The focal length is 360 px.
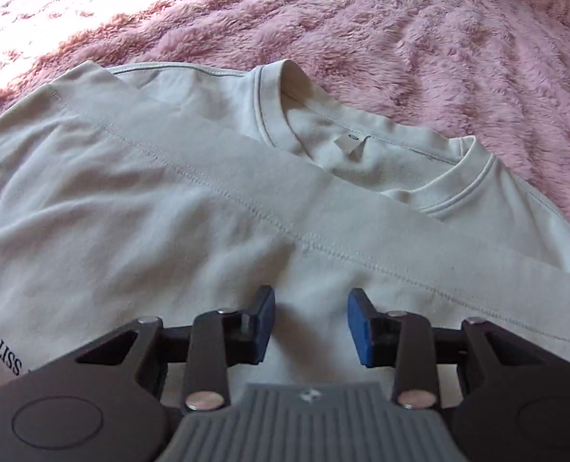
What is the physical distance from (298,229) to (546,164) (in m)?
0.24

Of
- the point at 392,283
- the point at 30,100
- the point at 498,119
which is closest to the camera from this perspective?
the point at 392,283

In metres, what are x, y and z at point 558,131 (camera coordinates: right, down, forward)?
(0.291, -0.103, 0.295)

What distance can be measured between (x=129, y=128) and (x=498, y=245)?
0.25 meters

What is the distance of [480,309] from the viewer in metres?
0.17

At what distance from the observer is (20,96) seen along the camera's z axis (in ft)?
0.84

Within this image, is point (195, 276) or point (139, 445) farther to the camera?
point (195, 276)

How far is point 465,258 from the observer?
7.63 inches

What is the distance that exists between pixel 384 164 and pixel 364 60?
0.16 m

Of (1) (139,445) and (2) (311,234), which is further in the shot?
(2) (311,234)

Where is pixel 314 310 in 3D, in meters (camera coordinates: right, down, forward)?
(0.014, 0.038, 0.170)

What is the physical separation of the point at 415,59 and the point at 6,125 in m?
0.40

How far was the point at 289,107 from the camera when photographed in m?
0.27

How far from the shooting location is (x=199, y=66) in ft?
0.94

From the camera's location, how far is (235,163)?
21.9cm

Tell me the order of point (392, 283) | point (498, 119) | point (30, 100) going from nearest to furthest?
1. point (392, 283)
2. point (30, 100)
3. point (498, 119)

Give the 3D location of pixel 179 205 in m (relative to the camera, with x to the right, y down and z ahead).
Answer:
(-0.057, -0.013, 0.190)

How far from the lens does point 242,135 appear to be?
0.767 ft

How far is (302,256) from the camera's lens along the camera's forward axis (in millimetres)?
187

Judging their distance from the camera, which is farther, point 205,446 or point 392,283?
point 392,283

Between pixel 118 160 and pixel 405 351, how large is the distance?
0.19 meters

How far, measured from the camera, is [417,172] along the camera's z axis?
0.759 feet

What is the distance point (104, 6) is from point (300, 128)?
370 mm
